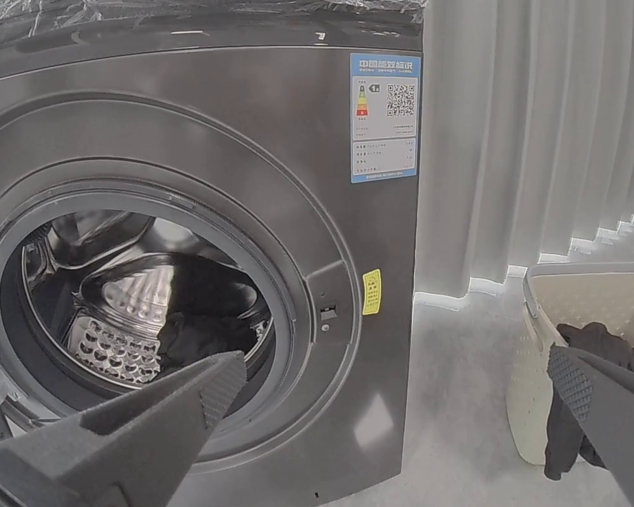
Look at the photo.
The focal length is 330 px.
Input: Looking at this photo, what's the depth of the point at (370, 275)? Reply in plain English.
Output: Roughly 328 mm from the viewpoint.
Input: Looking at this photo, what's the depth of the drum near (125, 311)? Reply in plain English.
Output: Roughly 603 mm from the viewpoint.
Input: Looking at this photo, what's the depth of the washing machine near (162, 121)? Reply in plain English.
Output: Roughly 224 mm from the viewpoint.
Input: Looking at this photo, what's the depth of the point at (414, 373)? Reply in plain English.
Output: Roughly 803 mm from the viewpoint.
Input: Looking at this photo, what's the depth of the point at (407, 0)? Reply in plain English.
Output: Roughly 200 mm from the viewpoint.
